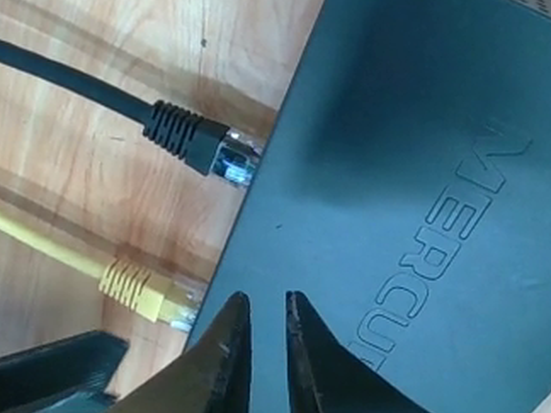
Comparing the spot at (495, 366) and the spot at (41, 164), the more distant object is the spot at (41, 164).
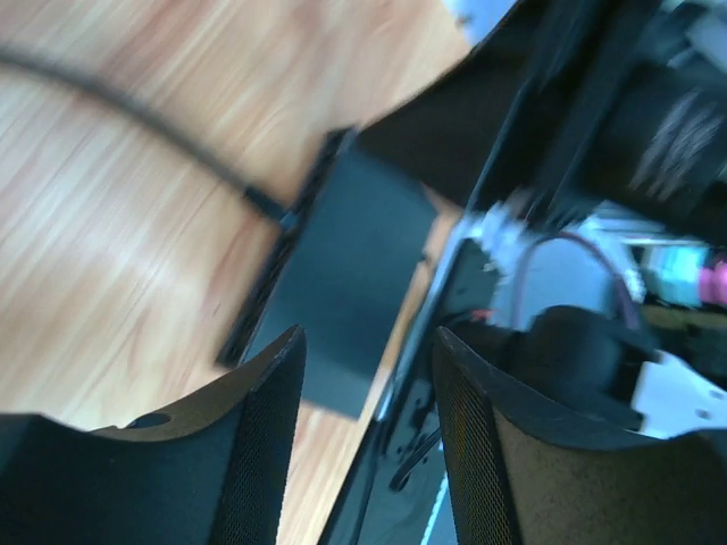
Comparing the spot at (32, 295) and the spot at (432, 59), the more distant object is the spot at (432, 59).
